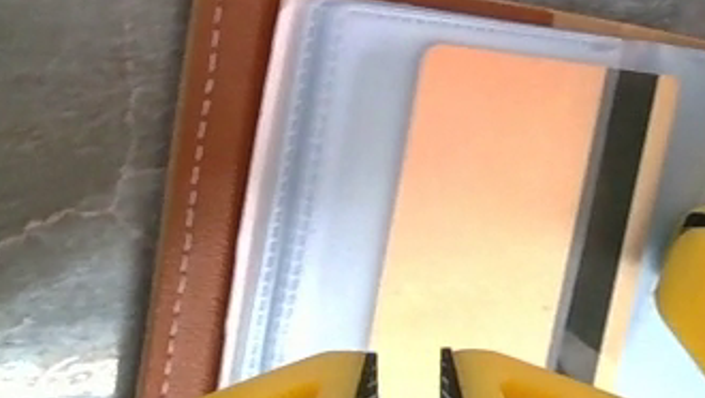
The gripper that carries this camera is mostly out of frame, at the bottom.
Question: right of the claw: the orange credit card at pixel (494, 204)?
[A] Yes
[B] No
Answer: A

Question: Along the viewing direction, how far away is the orange credit card at pixel (494, 204)?
[A] 5.2 in
[B] 14.2 in
[C] 23.5 in
[D] 8.6 in
Answer: A

